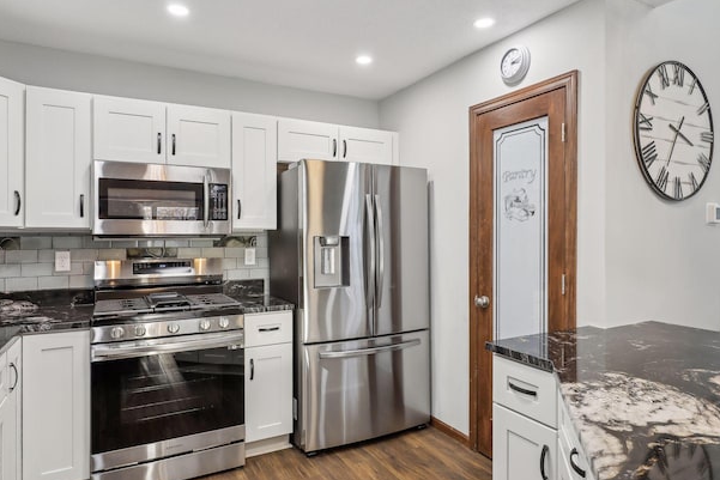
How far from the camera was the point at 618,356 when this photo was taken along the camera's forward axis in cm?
169

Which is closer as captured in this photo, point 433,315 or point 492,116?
point 492,116

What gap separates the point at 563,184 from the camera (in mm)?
2388

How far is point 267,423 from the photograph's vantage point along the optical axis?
9.54ft

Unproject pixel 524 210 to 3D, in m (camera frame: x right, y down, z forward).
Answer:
(0.95, -0.17, 2.64)

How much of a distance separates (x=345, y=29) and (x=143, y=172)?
1.48 m

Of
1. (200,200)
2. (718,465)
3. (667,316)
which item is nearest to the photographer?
(718,465)

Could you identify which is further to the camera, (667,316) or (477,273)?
(477,273)

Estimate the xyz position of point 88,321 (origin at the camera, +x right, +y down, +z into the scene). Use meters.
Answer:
(-1.44, 0.43, 2.40)

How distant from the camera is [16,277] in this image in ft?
9.02

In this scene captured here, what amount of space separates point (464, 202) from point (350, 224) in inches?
31.1

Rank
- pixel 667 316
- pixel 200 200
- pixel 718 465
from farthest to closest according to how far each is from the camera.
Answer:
pixel 200 200, pixel 667 316, pixel 718 465

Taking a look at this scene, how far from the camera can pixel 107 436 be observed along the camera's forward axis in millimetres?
2421

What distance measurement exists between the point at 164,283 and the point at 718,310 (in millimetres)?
3498

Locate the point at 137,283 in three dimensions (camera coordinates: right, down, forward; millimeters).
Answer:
(-1484, 288, 3011)

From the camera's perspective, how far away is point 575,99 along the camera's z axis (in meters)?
2.33

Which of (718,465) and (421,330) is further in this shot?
(421,330)

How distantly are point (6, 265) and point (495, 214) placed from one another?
9.84ft

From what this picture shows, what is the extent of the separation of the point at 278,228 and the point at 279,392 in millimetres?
1123

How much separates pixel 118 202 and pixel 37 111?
0.63 meters

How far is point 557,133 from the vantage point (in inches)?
95.4

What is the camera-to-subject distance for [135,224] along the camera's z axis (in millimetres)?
2711

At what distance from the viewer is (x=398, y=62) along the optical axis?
316 centimetres
